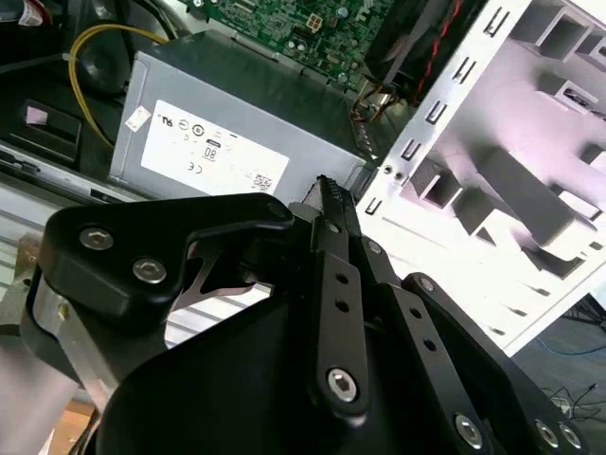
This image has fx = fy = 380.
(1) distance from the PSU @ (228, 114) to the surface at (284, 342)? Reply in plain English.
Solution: In the real scene, the PSU @ (228, 114) and the surface at (284, 342) are separated by 15 centimetres, point to point.
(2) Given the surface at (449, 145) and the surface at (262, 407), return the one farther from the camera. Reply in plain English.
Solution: Out of the surface at (449, 145) and the surface at (262, 407), the one further from the camera is the surface at (449, 145).
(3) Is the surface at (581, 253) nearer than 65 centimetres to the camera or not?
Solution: yes
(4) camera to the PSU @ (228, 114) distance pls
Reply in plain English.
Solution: The PSU @ (228, 114) sits 20 centimetres from the camera.
